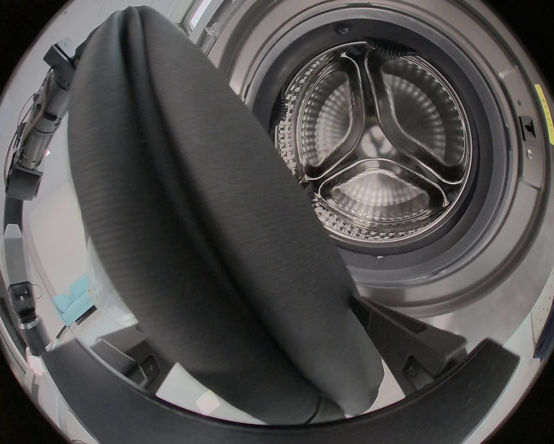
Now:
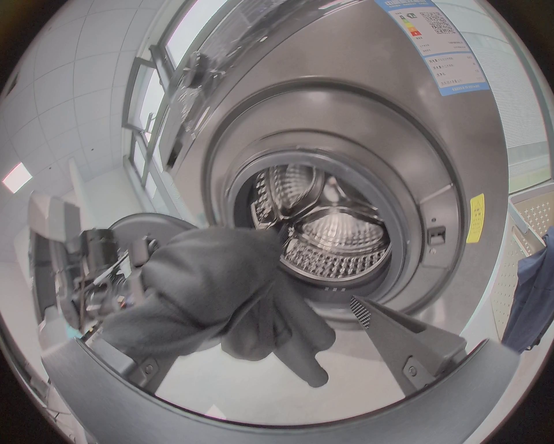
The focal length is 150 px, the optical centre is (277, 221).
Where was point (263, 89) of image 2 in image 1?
out of view
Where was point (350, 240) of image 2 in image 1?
[389, 209]
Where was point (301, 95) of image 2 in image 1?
out of view
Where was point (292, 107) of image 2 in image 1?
out of view
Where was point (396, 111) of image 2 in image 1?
out of view
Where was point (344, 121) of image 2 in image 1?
out of view
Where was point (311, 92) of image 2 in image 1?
out of view
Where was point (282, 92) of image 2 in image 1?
out of view
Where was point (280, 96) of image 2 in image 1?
out of view
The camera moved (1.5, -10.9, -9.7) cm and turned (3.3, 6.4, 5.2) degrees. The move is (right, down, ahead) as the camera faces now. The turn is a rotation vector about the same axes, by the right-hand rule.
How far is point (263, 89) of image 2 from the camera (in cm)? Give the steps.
In image 1: out of view, so can't triangulate
Depth ≈ 13.1 cm
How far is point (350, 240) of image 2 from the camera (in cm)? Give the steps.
In image 1: (389, 209)
Lens distortion: too large to triangulate
Depth ≈ 50.2 cm
